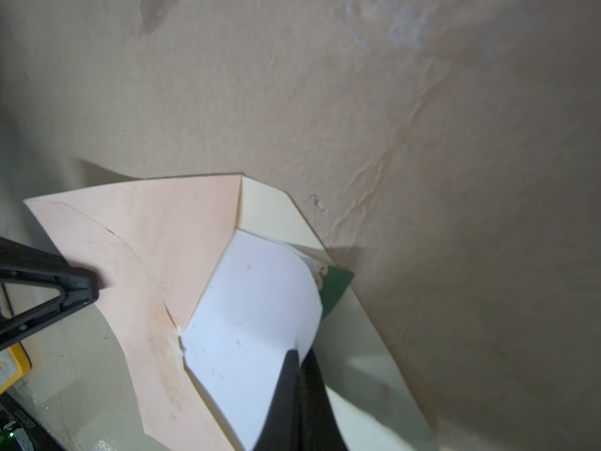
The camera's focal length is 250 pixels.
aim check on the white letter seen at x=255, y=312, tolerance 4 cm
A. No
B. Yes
B
